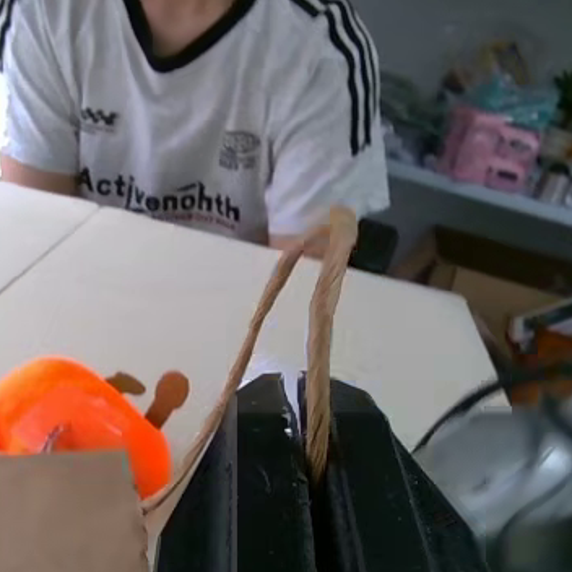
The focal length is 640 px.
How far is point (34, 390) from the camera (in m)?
0.29
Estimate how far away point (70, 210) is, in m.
0.67
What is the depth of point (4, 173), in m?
0.77
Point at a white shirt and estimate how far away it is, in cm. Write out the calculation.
Position in the image: (195, 95)
Edges: (5, 107), (379, 107)
Apparent size = 379 - 5 = 374 px
Real size ≈ 42.5 cm
Distance = focal length * real size / apparent size = 640 * 42.5 / 374 = 72.7 cm
